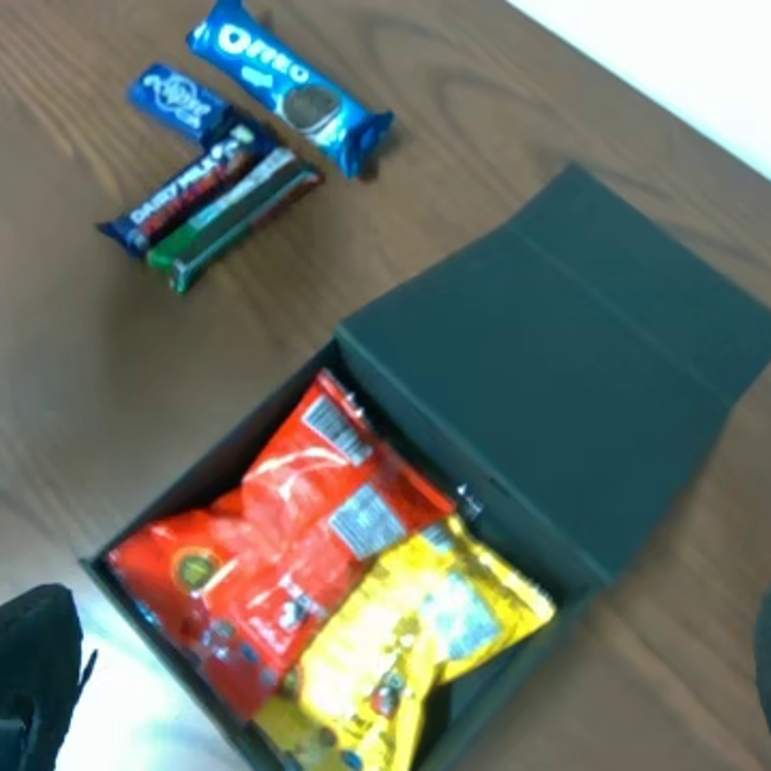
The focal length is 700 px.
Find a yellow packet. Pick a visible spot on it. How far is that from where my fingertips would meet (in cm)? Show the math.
Where the fingertips would meet: at (405, 637), depth: about 9.5 cm
Yellow packet: at (444, 607), depth: about 37.7 cm
Forward = object depth - fingertip depth = 37.7 - 9.5 = 28.2 cm
Right of the fingertips: about 2.0 cm
Down from the fingertips: about 8.7 cm
Straight-line distance = sqrt(forward^2 + right^2 + down^2) = sqrt(28.2^2 + 2.0^2 + 8.7^2) = 29.6 cm
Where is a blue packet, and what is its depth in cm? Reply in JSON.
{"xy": [168, 95], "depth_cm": 51.8}
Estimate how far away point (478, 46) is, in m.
0.564
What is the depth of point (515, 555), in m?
0.427
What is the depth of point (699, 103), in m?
0.545
